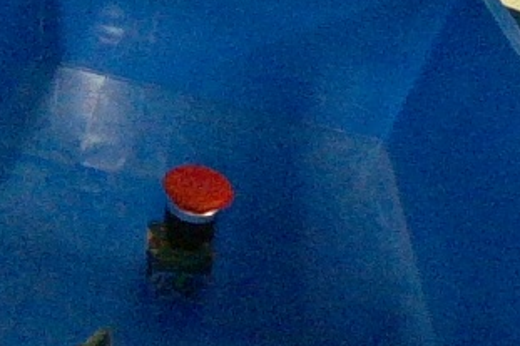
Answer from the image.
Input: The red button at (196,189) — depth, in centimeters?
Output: Around 37.5 cm.
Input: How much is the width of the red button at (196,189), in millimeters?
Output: Close to 38 mm.
